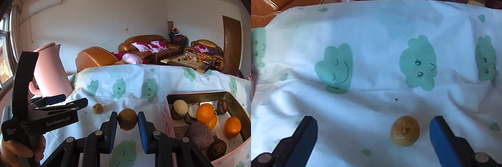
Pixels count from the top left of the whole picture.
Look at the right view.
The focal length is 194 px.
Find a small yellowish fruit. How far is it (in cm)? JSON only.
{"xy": [404, 130], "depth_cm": 15.4}
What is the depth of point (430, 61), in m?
0.221
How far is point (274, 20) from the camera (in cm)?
22.7
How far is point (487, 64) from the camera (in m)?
0.216
